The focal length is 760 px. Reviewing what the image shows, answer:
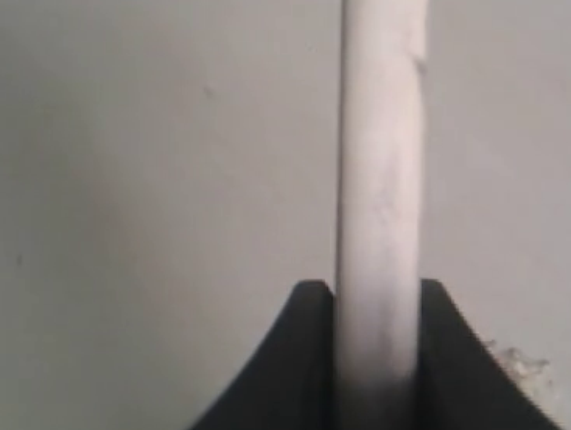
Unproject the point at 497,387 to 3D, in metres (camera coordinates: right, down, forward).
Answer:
(0.024, 0.019, 0.087)

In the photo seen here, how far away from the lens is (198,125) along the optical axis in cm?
28.1

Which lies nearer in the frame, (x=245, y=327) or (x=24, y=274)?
(x=245, y=327)

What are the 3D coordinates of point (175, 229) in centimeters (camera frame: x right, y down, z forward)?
(-3.6, 0.5, 26.2)

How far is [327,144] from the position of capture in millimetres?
265

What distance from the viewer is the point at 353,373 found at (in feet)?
0.306

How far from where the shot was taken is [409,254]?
0.091m

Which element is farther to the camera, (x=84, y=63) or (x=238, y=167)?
(x=84, y=63)

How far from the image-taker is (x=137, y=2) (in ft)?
1.040

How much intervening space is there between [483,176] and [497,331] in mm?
51

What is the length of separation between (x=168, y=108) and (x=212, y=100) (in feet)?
0.054

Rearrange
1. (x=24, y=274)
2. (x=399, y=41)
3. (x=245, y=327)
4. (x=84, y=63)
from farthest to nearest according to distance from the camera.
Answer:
(x=84, y=63), (x=24, y=274), (x=245, y=327), (x=399, y=41)

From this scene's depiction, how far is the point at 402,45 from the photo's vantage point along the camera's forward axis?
0.278ft

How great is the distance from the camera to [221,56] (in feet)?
0.965

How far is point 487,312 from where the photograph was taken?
8.88 inches

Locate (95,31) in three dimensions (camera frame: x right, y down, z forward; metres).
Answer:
(-0.076, -0.074, 0.314)

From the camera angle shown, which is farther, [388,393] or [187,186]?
[187,186]

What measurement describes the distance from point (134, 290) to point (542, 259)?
0.419 ft

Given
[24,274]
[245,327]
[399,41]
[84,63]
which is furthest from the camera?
[84,63]

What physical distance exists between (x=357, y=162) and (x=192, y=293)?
6.64 inches

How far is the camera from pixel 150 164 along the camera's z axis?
27.7 centimetres

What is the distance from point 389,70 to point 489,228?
0.162m

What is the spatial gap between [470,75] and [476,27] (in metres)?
0.023
